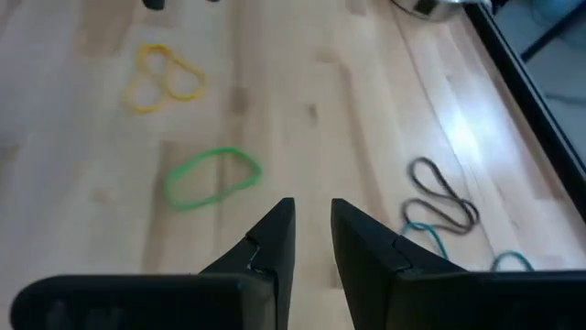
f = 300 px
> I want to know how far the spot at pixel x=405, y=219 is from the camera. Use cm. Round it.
25 centimetres
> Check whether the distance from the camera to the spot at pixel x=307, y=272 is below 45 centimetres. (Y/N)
Y
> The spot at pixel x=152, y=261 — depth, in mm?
187 millimetres
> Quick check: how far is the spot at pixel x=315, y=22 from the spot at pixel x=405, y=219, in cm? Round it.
24 centimetres
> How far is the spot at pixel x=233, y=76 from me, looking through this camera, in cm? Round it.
28 centimetres
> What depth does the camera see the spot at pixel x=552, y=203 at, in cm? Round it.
30 centimetres
